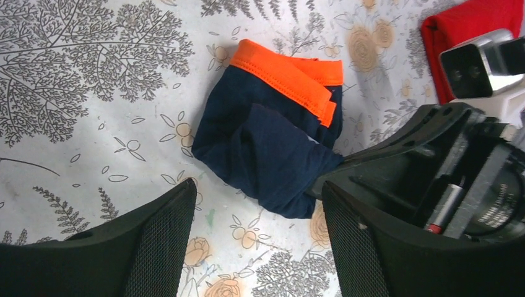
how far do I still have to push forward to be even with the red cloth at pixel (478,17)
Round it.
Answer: About 0.26 m along the axis.
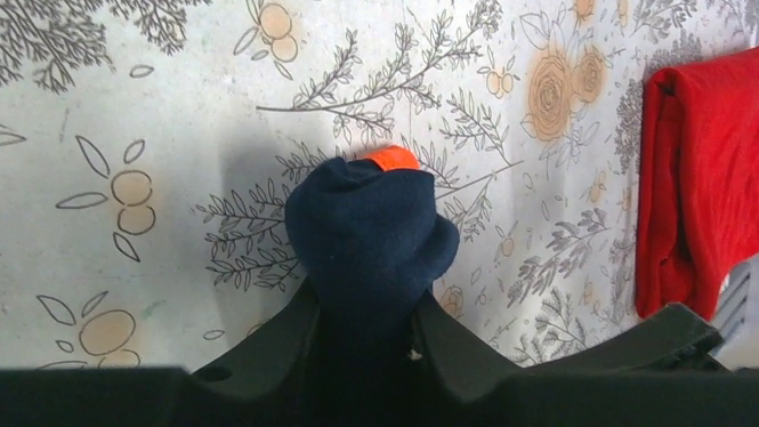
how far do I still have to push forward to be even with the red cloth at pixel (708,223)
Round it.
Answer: About 0.13 m along the axis.
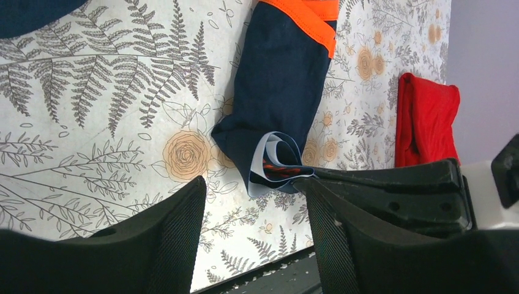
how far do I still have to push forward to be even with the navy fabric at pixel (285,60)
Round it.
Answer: About 0.13 m along the axis.
